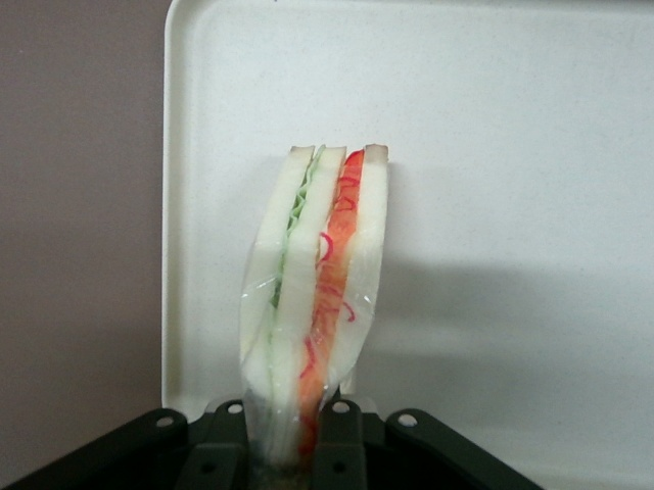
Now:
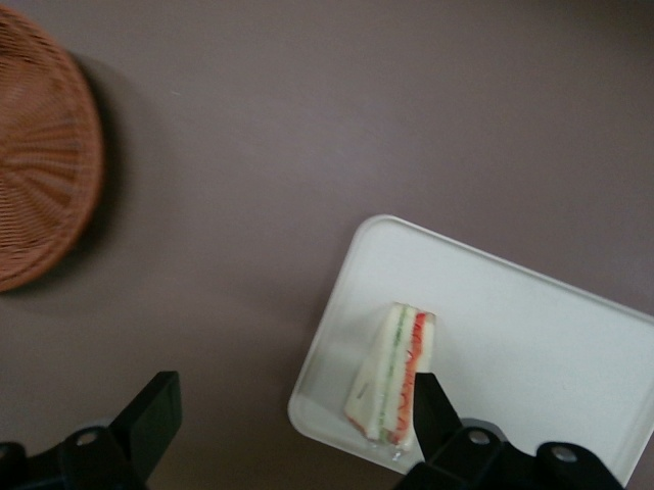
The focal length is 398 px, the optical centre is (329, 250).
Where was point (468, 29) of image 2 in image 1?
out of view
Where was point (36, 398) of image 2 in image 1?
out of view
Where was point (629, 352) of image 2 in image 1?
out of view
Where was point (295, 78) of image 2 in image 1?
out of view
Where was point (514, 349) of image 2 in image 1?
[560, 174]
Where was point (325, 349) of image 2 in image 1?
[198, 288]
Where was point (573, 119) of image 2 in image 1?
out of view
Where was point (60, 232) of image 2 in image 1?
out of view
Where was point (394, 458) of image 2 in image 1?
hidden
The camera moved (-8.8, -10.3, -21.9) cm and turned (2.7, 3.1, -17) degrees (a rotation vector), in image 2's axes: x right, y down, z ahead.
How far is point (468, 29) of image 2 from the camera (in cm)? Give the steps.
Match in image 1: out of view, so can't triangulate
Depth by eye ≈ 41.0 cm
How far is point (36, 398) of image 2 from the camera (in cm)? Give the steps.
Match in image 1: out of view, so can't triangulate
Depth by eye ≈ 46.8 cm
